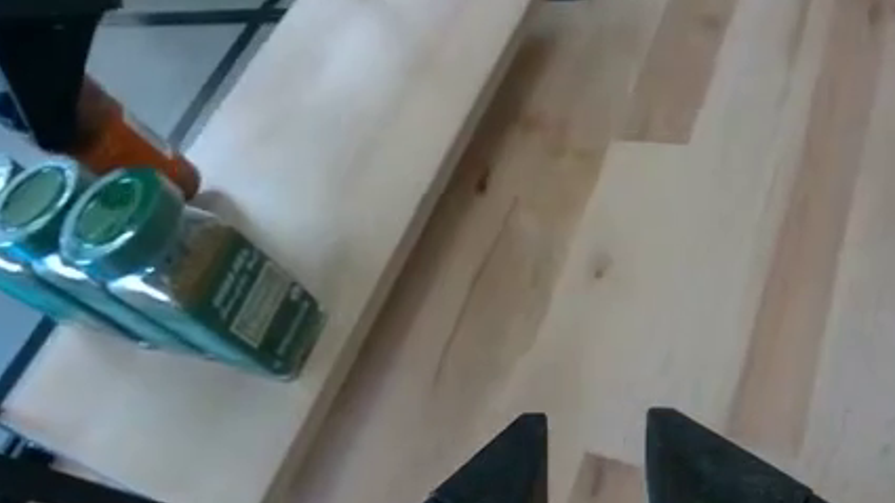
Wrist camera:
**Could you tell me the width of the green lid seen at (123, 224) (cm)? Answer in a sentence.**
In reality, the green lid seen at (123, 224) is 4.2 centimetres wide.

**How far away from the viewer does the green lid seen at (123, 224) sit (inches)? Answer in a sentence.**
The green lid seen at (123, 224) lies at roughly 9.5 inches from the camera.

